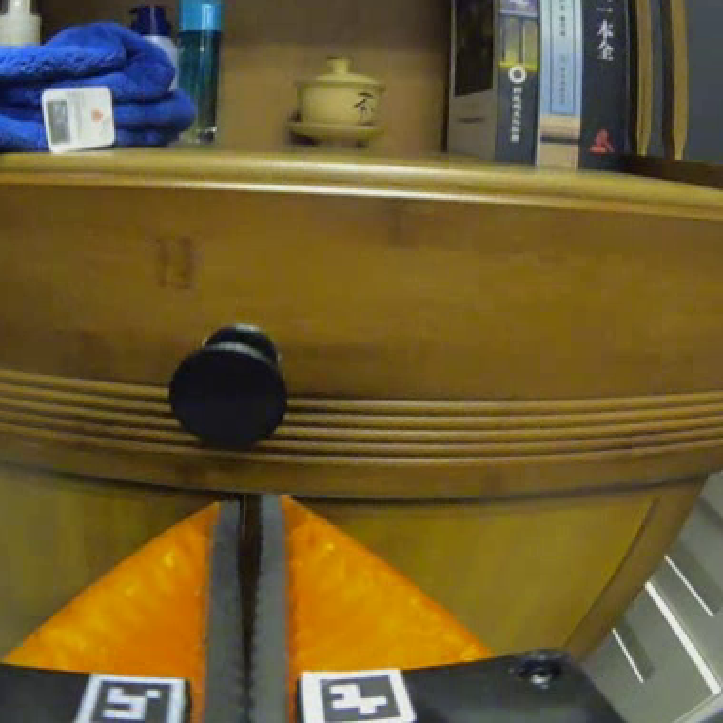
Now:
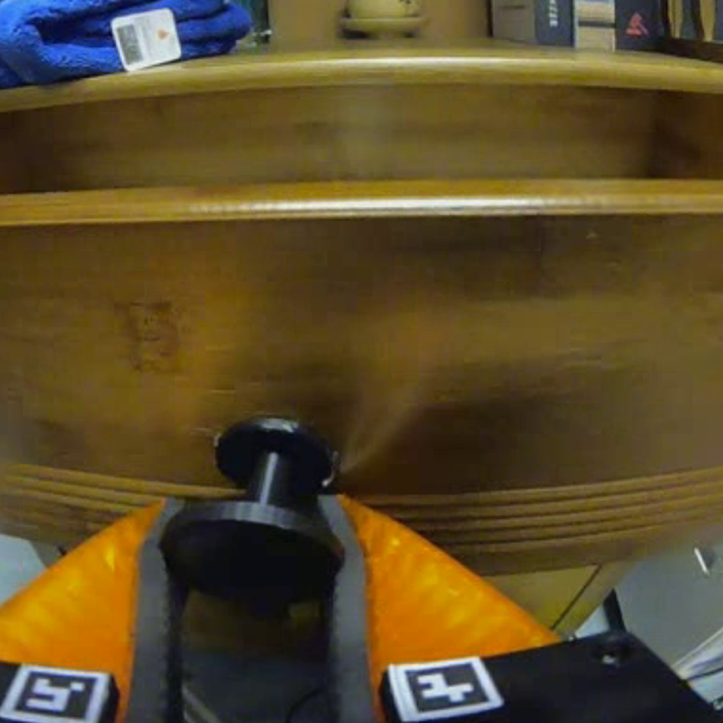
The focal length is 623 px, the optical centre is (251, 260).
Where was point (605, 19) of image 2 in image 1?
[570, 135]
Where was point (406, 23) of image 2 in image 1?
[358, 132]
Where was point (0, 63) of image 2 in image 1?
out of view
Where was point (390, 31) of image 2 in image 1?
[341, 139]
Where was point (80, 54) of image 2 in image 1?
[2, 125]
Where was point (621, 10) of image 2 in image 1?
[587, 125]
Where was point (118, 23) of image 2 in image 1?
[50, 96]
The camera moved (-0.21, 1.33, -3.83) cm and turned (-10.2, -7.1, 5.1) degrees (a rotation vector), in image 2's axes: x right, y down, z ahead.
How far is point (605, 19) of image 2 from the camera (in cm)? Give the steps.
In image 1: (570, 135)
Lens distortion: too large to triangulate
Estimated depth ≈ 40.6 cm
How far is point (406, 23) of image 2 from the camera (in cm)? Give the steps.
In image 1: (358, 132)
Lens distortion: too large to triangulate
Estimated depth ≈ 54.7 cm
